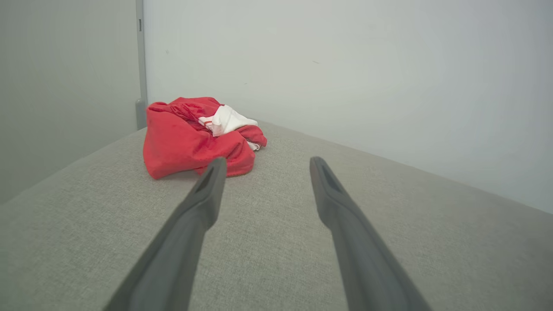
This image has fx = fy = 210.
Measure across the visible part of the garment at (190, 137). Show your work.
True size ≈ 18.8 cm
Edges: (144, 139), (263, 135)
Apparent size = √((263 - 144)² + (139 - 135)²) = 119 px
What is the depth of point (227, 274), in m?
0.202
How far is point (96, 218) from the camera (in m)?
0.225
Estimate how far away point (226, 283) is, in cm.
19.6
